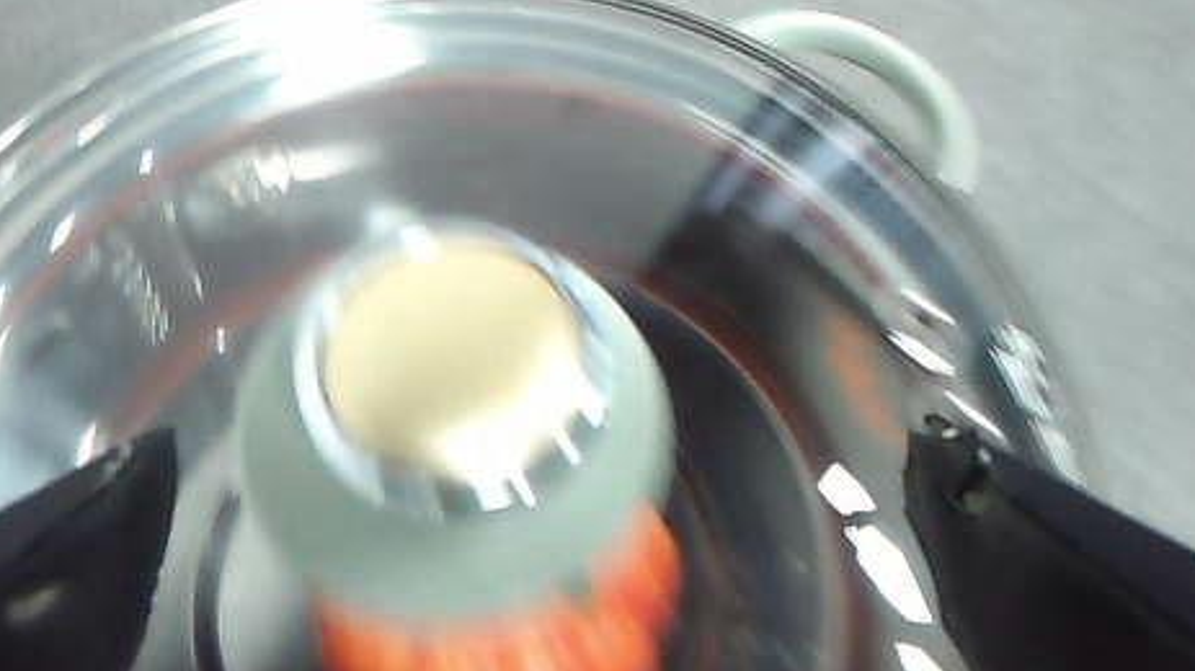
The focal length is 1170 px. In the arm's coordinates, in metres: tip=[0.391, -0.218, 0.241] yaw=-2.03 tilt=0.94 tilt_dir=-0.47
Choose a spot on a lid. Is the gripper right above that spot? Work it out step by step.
Lid: at (83, 298)
Going straight down, the gripper lands at: (540, 605)
Offset right in the picture: about -0.104 m
Offset up in the picture: about 0.084 m
Picture right, in the arm's axes = (cos(yaw), sin(yaw)) = (cos(-2.03), sin(-2.03)) = (-0.443, -0.896)
Picture up, in the arm's axes = (-sin(yaw), cos(yaw)) = (0.896, -0.443)
Move = offset right * picture right + offset up * picture up = -0.104 * (-0.443, -0.896) + 0.084 * (0.896, -0.443) = (0.121, 0.056) m
New position = tip + move = (0.391, -0.218) + (0.121, 0.056) = (0.512, -0.162) m
Distance to move = sqrt(0.121^2 + 0.056^2) = 0.133 m
Lined up (within 0.02 m)? 0.133 >= 0.02, so no
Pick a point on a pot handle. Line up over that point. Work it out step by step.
Pot handle: at (927, 99)
Going straight down, the gripper lands at: (540, 605)
Offset right in the picture: about 0.097 m
Offset up in the picture: about 0.137 m
Picture right, in the arm's axes = (cos(yaw), sin(yaw)) = (cos(-2.03), sin(-2.03)) = (-0.443, -0.896)
Picture up, in the arm's axes = (-sin(yaw), cos(yaw)) = (0.896, -0.443)
Move = offset right * picture right + offset up * picture up = 0.097 * (-0.443, -0.896) + 0.137 * (0.896, -0.443) = (0.080, -0.148) m
New position = tip + move = (0.391, -0.218) + (0.080, -0.148) = (0.471, -0.366) m
Distance to move = sqrt(0.080^2 + (-0.148)^2) = 0.168 m
Lined up to begin with (within 0.02 m)? 0.168 >= 0.02, so no
